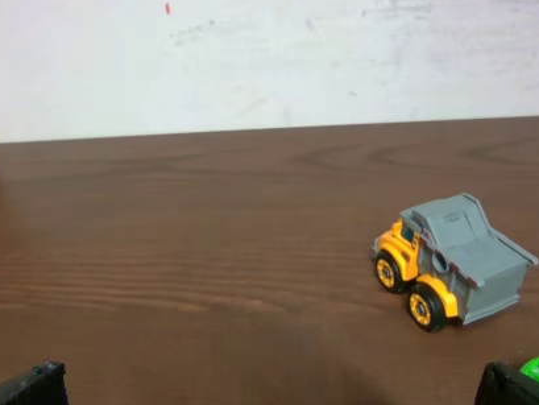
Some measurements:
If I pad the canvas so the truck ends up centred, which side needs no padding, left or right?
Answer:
Left
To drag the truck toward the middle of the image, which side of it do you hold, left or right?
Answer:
Left
